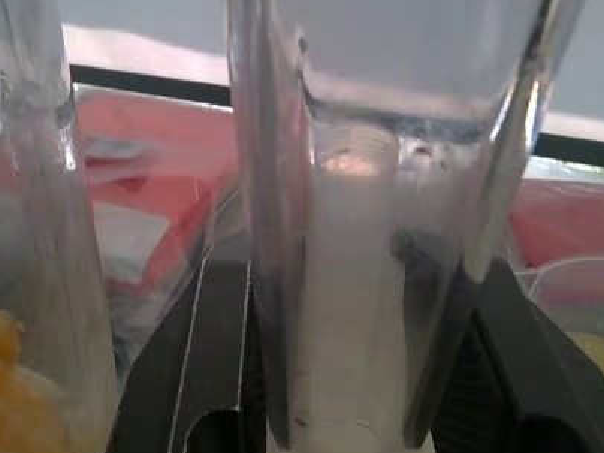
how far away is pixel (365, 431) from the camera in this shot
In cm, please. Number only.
7.7
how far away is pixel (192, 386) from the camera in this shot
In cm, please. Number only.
6.1
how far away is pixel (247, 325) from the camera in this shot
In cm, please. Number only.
6.8
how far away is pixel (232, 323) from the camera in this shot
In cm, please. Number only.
6.6
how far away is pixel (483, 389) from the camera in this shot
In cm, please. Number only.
6.6
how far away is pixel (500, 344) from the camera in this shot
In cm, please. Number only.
6.8
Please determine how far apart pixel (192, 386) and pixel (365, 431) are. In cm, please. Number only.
2.7
